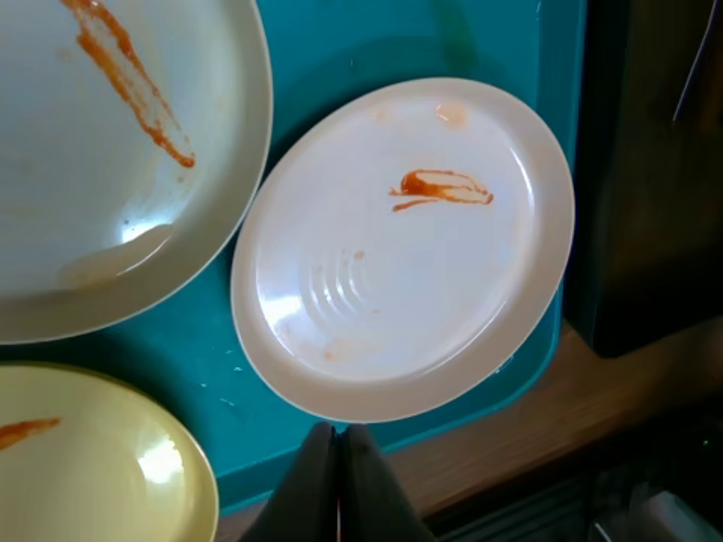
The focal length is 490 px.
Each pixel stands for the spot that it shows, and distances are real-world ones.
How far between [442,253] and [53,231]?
0.603 feet

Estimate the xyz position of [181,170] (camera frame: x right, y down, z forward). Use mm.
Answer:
(-74, -41, 197)

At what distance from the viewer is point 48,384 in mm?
216

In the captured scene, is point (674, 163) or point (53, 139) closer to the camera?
point (53, 139)

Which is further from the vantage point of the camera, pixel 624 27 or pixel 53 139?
pixel 624 27

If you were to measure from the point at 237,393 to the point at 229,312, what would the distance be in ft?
0.172

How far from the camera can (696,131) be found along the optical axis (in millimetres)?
296

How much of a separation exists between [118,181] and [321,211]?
0.289 ft

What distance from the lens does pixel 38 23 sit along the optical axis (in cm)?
15.6

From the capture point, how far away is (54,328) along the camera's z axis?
197mm

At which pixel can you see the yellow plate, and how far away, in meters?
(5,467), 0.229 meters

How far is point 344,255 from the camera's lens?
9.66 inches

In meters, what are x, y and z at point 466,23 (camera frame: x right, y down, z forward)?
(0.046, -0.110, 0.219)

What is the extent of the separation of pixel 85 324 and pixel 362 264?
13.0 centimetres

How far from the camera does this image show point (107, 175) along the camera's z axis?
0.189 meters

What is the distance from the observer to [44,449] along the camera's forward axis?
0.232 meters

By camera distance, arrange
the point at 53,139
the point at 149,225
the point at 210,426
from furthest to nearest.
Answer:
the point at 210,426
the point at 149,225
the point at 53,139

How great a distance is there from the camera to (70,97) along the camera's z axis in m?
0.170

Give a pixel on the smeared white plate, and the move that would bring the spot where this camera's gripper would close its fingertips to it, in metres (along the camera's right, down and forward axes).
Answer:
[405,249], offset (0.028, -0.045, 0.161)
